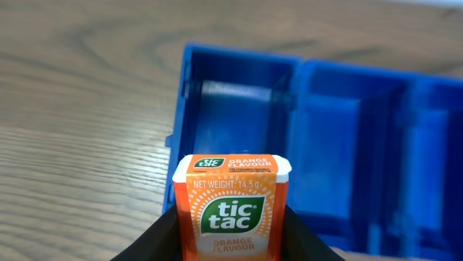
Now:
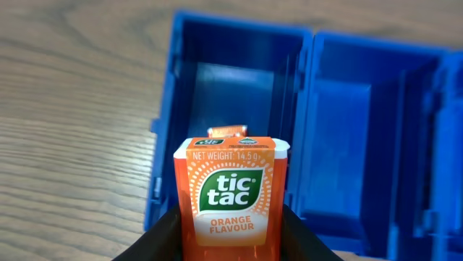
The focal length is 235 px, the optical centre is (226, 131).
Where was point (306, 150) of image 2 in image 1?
[297, 161]
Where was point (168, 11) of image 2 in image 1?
[176, 34]
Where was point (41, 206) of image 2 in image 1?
[65, 209]
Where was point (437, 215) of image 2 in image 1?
[407, 216]
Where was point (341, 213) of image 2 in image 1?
[331, 214]
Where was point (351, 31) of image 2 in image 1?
[341, 50]
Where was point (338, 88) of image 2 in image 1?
[328, 102]
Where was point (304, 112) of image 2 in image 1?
[296, 129]
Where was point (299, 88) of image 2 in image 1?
[290, 109]
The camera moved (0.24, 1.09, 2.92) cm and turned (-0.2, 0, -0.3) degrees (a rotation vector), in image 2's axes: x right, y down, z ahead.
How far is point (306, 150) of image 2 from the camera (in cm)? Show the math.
Same point in image 1: (297, 161)
Lens distortion: small
Corrected for the turn = (297, 161) rotated by (0.2, 0, 0.3) degrees = (297, 161)
Parallax in y = 161 − 150 = 11 px
Pixels from centre = 161 − 131 = 30 px
Depth = (focal length × move down − pixels from centre × move ahead) / parallax = (235 × 1.09 − 30 × 2.92) / 11 = (256.15 − 87.6) / 11 = 168.55 / 11 = 15.3 cm
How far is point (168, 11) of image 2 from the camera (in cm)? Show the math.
Same point in image 1: (176, 34)
Lens distortion: small
Corrected for the turn = (176, 34) rotated by (0.2, 0, 0.3) degrees = (176, 33)
Parallax in y = 33 − 11 = 22 px
Pixels from centre = 33 − 131 = -98 px
Depth = (focal length × move down − pixels from centre × move ahead) / parallax = (235 × 1.09 − (-98) × 2.92) / 22 = (256.15 − (-286.16)) / 22 = 542.31 / 22 = 24.7 cm
